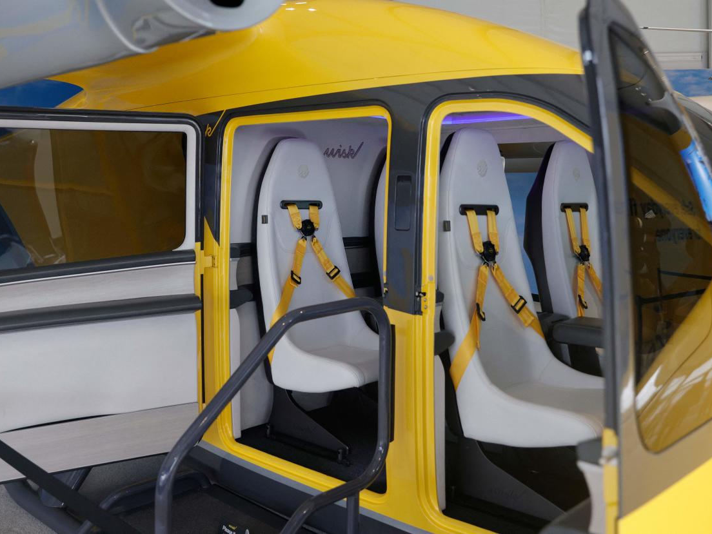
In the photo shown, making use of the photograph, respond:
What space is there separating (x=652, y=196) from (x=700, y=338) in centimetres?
33

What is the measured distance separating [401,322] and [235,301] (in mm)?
949

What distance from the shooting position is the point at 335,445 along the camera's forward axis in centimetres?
301

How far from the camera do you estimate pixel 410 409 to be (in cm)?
229

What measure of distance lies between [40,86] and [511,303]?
544cm

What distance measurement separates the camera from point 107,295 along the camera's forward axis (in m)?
2.50

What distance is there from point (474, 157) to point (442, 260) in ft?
1.36

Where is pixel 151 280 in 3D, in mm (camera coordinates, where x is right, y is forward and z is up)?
(-765, 2596, -52)

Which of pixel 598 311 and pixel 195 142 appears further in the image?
pixel 598 311

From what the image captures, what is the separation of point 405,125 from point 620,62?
1190 millimetres

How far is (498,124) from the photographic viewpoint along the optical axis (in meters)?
3.38

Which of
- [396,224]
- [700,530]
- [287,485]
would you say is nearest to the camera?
[700,530]

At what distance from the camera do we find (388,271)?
7.57ft

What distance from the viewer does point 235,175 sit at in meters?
3.02

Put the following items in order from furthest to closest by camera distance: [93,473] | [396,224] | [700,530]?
1. [93,473]
2. [396,224]
3. [700,530]

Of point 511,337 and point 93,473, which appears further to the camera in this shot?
point 93,473

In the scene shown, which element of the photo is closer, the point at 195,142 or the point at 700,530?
the point at 700,530

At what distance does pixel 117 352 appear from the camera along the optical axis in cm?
253

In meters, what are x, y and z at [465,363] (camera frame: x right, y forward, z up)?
(0.37, 2.36, -0.33)

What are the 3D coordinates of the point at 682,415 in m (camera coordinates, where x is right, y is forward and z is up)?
(0.56, 1.20, -0.25)

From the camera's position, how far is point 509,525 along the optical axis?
228 cm

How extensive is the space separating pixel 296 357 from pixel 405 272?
2.68ft

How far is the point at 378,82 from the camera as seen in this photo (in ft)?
7.53
